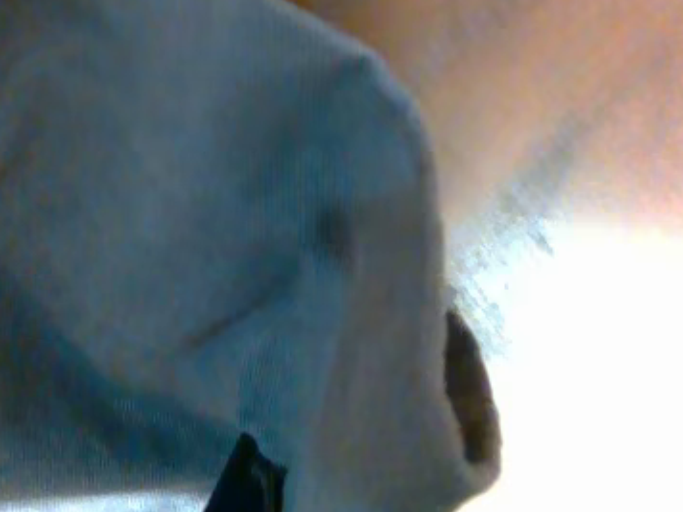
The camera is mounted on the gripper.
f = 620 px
Q1. How far into the scene is the point at x=200, y=413, counting from the camera in cm? Leave out the unit.
A1. 9.5

Q2. camera to the point at x=37, y=497 distance pls
[cm] Leave out the unit.
A2. 10.1

Q3. What's the depth of the point at x=509, y=236 in this frame in cm? Leave out the unit.
A3. 8.5

